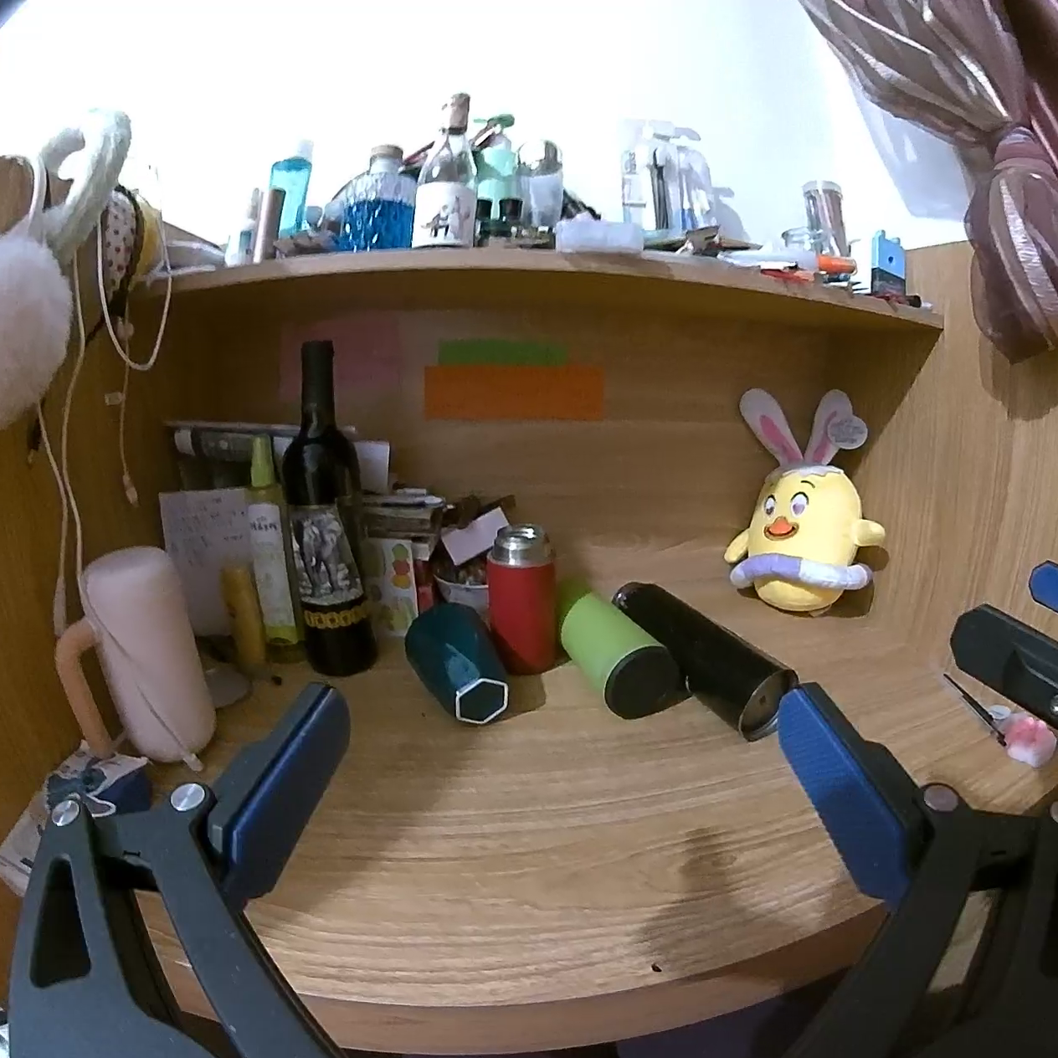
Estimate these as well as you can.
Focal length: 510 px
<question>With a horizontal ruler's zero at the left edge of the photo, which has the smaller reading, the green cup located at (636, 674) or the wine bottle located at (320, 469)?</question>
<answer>The wine bottle</answer>
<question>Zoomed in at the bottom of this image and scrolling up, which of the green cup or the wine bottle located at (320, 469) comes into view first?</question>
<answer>The green cup</answer>
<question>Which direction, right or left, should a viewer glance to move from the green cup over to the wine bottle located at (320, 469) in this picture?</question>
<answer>Left</answer>
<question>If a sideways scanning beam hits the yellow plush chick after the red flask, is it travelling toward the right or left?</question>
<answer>Right</answer>
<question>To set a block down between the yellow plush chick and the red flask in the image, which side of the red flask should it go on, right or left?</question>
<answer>Right</answer>
